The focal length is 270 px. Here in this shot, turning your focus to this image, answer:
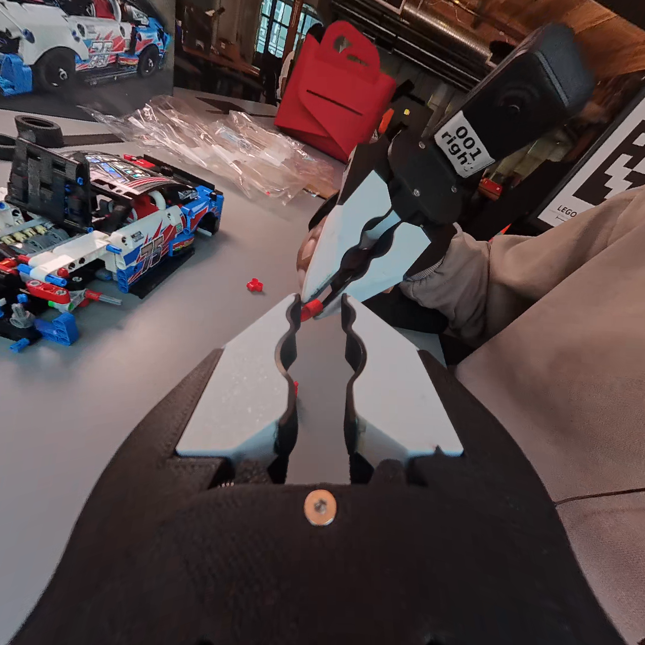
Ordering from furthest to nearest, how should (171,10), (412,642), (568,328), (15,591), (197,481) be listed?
1. (171,10)
2. (568,328)
3. (15,591)
4. (197,481)
5. (412,642)

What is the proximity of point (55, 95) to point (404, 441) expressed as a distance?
67.5 cm

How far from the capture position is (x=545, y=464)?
0.663ft

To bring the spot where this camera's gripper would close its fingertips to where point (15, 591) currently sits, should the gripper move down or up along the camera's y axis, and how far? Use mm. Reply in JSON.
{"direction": "down", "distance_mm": 121}

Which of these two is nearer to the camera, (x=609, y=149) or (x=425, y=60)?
(x=609, y=149)

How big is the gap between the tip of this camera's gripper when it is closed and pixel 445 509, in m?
0.116

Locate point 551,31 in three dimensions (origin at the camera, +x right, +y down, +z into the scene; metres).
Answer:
(0.105, -0.134, 0.124)

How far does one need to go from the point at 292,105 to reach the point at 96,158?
33.19 inches

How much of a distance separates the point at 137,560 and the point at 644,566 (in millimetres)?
243

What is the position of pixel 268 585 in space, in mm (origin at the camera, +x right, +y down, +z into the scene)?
(-8, 40, 41)

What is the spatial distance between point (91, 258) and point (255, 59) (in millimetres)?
5841

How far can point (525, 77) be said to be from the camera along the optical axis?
13.5cm

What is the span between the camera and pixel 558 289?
10.62 inches

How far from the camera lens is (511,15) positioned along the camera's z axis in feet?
13.997

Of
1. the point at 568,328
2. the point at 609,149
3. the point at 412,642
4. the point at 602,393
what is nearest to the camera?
the point at 412,642

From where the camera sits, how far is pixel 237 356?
92 millimetres

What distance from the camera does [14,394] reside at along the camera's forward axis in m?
0.153

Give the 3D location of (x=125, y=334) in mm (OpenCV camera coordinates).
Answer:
(-149, 9, 205)

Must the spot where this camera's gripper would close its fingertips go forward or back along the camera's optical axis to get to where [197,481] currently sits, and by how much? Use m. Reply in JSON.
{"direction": "back", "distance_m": 0.095}

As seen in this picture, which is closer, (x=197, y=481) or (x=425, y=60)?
(x=197, y=481)

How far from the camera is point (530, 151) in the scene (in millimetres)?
4986

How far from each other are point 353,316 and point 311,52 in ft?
3.394

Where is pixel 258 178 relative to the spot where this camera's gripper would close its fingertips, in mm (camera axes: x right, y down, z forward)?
(-115, -244, 333)

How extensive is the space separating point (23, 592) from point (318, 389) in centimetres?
17.9

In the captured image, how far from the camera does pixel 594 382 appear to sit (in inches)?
7.61

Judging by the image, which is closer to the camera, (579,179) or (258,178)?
(258,178)

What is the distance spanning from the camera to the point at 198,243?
1.076 ft
